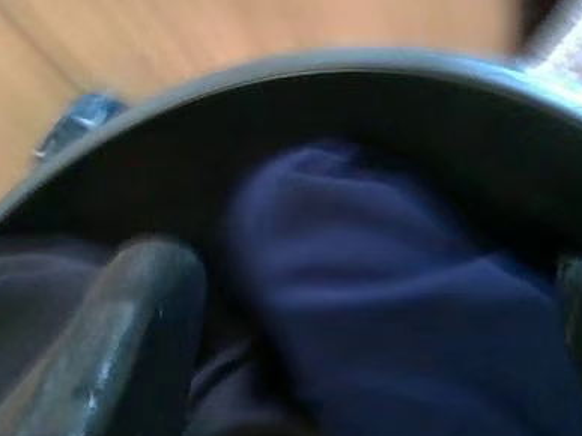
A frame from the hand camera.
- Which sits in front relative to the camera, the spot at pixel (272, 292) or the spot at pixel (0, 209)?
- the spot at pixel (272, 292)
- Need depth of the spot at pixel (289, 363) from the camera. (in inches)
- 7.4 inches
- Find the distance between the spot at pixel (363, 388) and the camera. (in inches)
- 6.9 inches
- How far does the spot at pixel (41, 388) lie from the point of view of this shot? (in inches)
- 2.6 inches
